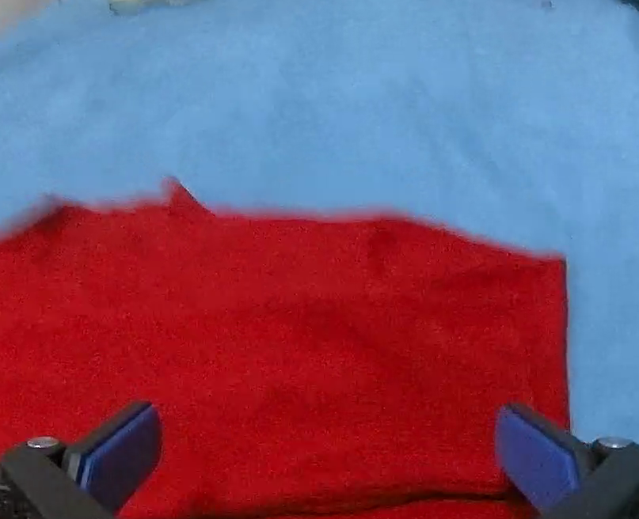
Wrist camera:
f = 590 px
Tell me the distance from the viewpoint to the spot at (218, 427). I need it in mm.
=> 195
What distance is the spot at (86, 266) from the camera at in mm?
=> 299
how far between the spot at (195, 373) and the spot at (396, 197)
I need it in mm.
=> 158
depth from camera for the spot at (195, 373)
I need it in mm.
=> 219
